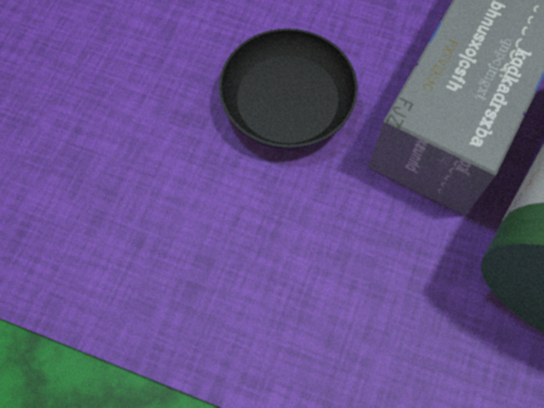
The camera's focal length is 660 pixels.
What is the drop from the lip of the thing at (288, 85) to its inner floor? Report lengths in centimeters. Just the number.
0.9
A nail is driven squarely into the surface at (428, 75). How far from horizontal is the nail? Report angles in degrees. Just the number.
90
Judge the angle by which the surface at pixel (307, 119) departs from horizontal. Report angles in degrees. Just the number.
0
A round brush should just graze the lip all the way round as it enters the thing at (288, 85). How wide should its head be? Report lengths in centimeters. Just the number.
5.1
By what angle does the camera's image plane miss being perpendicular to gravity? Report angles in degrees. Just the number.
22
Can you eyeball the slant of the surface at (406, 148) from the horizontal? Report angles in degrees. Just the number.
90
